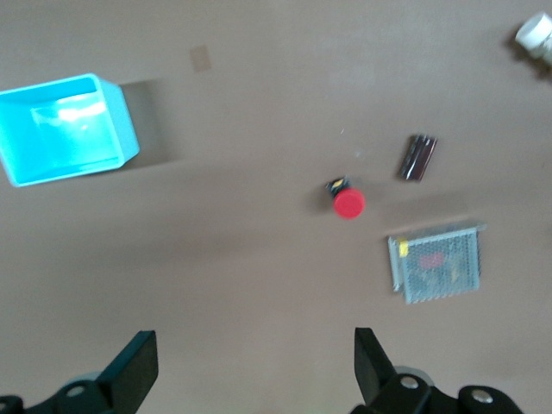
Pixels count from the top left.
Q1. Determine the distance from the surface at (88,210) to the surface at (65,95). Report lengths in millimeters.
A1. 163 mm

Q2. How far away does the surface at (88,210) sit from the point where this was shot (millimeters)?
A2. 495 mm

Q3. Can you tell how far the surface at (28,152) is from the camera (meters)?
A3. 0.435 m

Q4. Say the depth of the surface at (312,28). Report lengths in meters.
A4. 0.423 m

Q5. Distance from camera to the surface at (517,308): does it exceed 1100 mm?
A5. Nope

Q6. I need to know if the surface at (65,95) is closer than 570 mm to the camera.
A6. Yep

